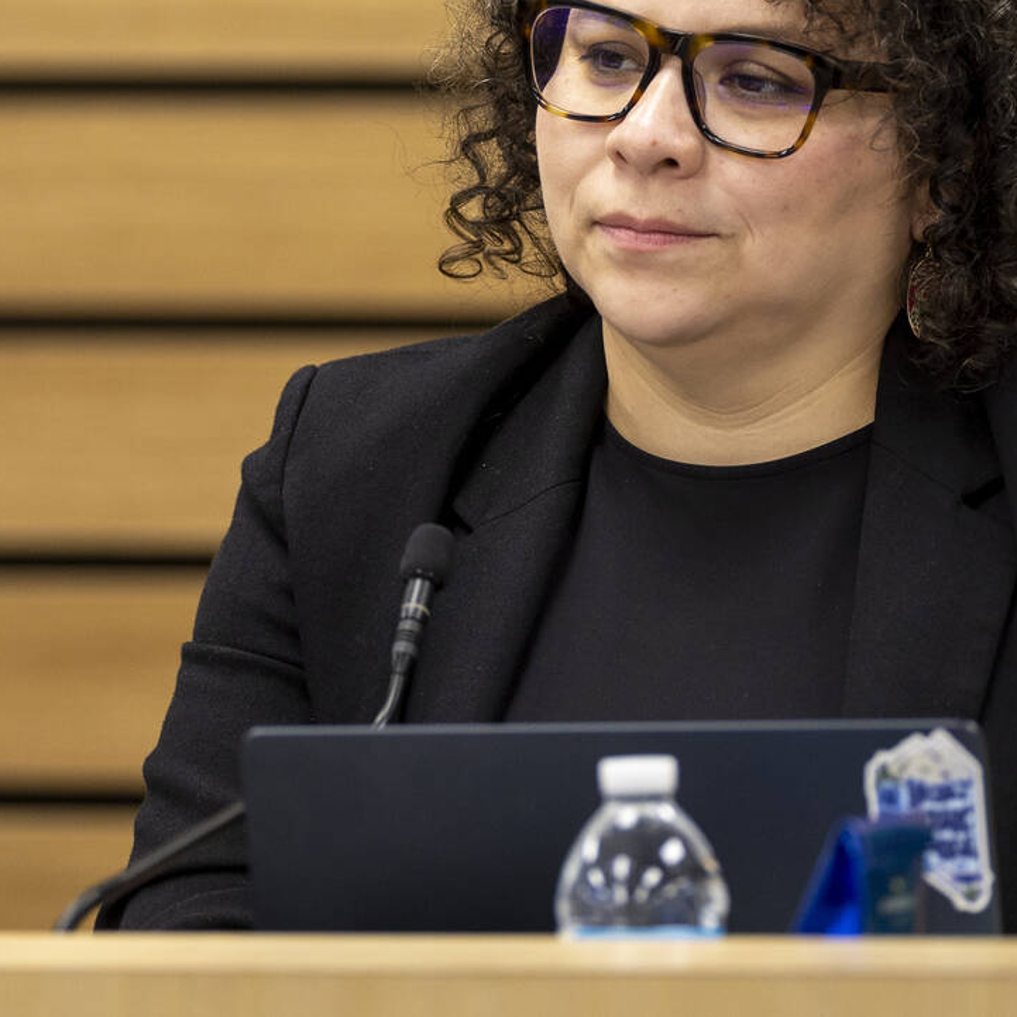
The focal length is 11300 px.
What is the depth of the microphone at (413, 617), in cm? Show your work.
Opposite edges: (447, 529), (73, 931)
Real size parallel to the image plane ≈ 21.5 cm
Size in pixels = √((447 - 73)² + (931 - 529)²) = 549 px
Distance = focal length × real size / size in pixels = 11300 × 21.5 / 549 = 442.5 cm
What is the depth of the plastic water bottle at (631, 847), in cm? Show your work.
Opposite edges: (641, 755), (641, 938)
Real size parallel to the image plane ≈ 6.9 cm
Size in pixels = 938 - 755 = 183 px
Distance = focal length × real size / size in pixels = 11300 × 6.9 / 183 = 426.1 cm
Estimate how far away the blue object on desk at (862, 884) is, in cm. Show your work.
Opposite edges: (795, 920), (921, 920)
Real size parallel to the image plane ≈ 4.7 cm
Size in pixels = 921 - 795 = 126 px
Distance = focal length × real size / size in pixels = 11300 × 4.7 / 126 = 421.5 cm
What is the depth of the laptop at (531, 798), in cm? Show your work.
Opposite edges: (245, 826), (989, 826)
Real size parallel to the image plane ≈ 28.1 cm
Size in pixels = 989 - 245 = 744 px
Distance = focal length × real size / size in pixels = 11300 × 28.1 / 744 = 426.8 cm
